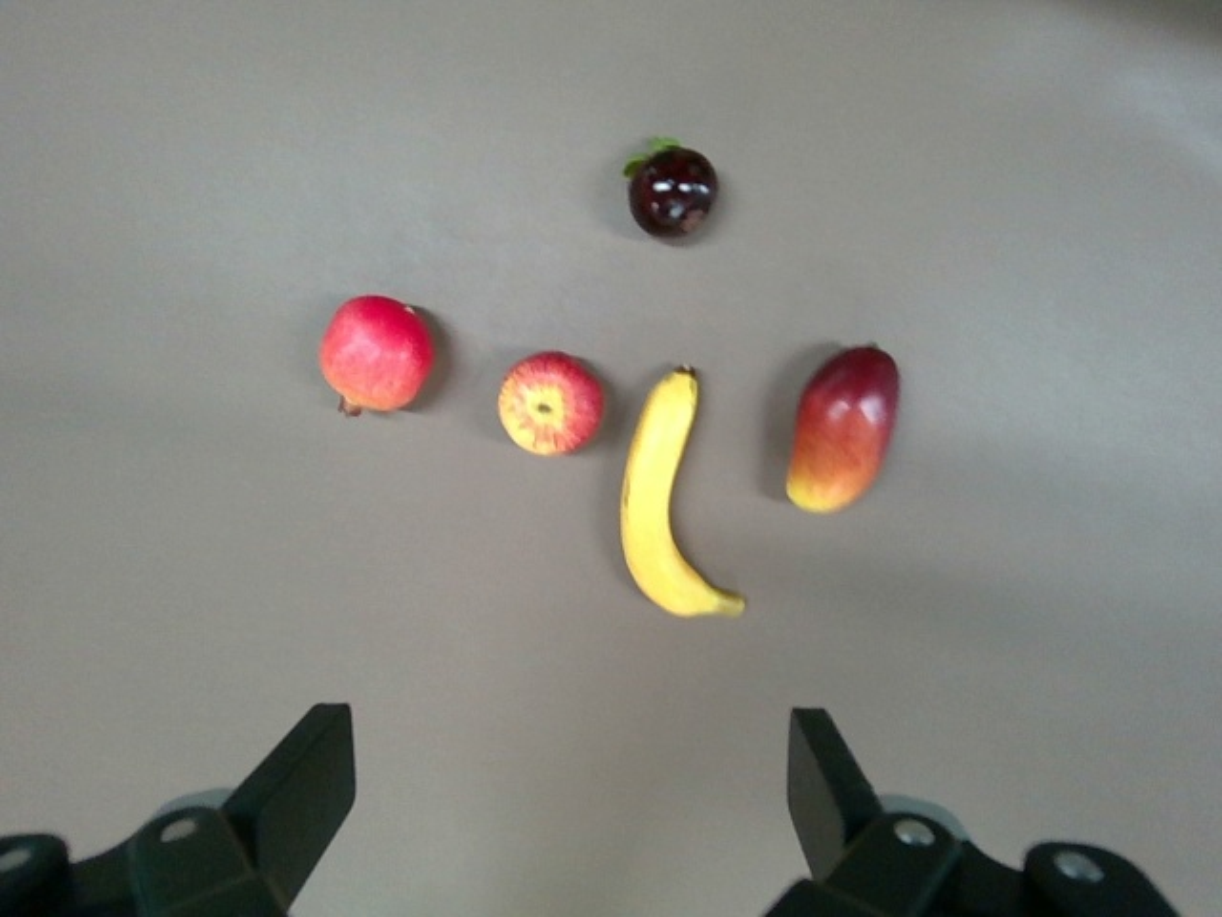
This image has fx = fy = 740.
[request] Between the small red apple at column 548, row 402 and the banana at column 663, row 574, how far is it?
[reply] approx. 153 millimeters
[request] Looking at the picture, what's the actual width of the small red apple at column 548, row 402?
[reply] approx. 70 millimeters
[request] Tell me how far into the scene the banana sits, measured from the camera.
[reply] approx. 546 millimeters
